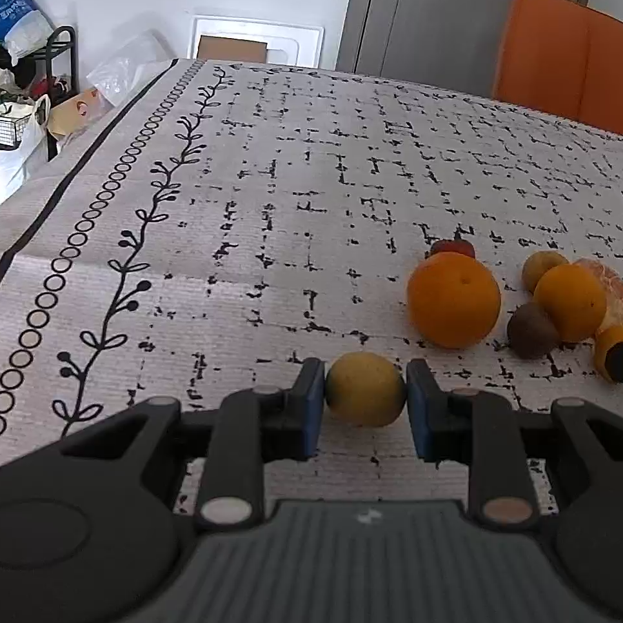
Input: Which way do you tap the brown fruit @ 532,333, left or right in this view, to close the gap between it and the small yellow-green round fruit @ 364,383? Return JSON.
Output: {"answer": "left"}
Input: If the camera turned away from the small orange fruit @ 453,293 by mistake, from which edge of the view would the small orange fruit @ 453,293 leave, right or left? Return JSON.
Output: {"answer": "right"}
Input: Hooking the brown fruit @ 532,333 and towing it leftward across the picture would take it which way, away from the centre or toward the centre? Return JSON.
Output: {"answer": "toward the centre"}
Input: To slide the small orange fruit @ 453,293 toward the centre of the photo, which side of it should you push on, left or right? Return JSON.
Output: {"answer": "right"}
